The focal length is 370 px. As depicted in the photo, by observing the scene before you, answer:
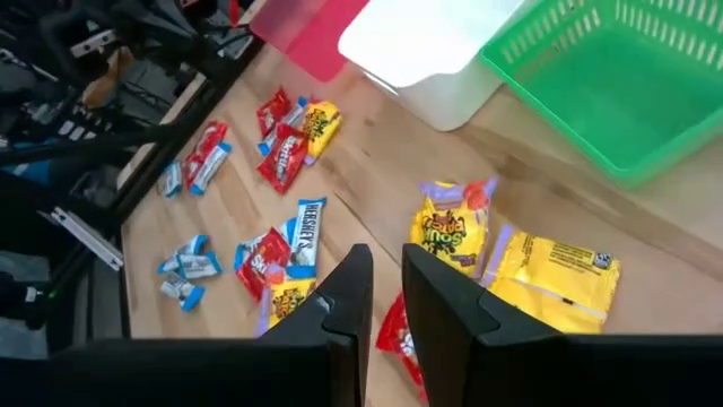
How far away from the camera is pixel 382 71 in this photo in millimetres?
310

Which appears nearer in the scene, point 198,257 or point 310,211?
point 310,211

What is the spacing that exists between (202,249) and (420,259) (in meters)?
0.419

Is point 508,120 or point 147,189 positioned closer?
point 508,120

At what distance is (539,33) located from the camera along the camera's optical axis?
10.78 inches

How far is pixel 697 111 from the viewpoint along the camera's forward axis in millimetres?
226

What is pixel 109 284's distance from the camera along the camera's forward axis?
0.556 metres

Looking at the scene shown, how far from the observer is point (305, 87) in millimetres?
462

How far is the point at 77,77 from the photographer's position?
1.179ft

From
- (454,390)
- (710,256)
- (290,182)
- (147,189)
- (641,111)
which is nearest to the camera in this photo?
(454,390)

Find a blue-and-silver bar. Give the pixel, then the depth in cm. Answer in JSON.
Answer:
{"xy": [307, 226], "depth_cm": 36.2}

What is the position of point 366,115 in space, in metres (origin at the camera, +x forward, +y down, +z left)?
(0.382, -0.089, -0.008)

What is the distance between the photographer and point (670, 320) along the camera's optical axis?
0.641 ft

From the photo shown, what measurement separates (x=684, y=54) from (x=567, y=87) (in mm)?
67

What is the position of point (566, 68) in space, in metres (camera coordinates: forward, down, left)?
(0.276, -0.101, -0.158)

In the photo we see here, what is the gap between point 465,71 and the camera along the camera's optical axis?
0.923ft

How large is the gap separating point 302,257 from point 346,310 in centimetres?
29.1

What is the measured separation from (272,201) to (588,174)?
30.3cm
